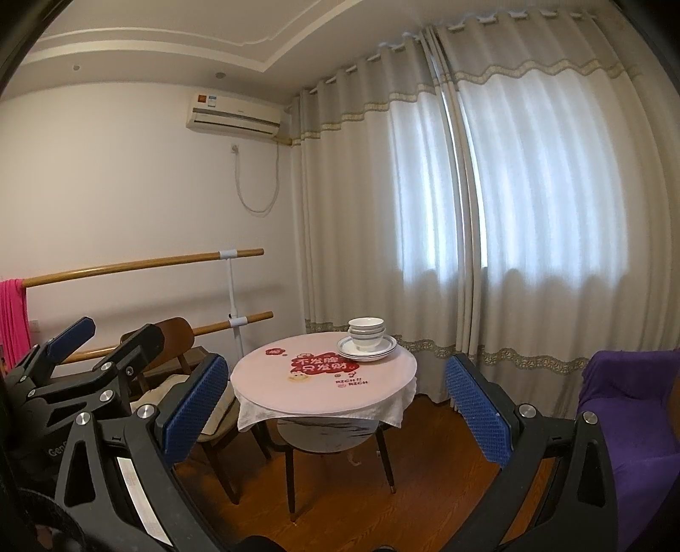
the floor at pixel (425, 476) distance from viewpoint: 92 cm
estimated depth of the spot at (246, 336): 218 cm
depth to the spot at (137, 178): 143 cm
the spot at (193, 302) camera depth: 178 cm
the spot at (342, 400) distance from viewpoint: 61 cm
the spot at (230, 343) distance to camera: 202 cm
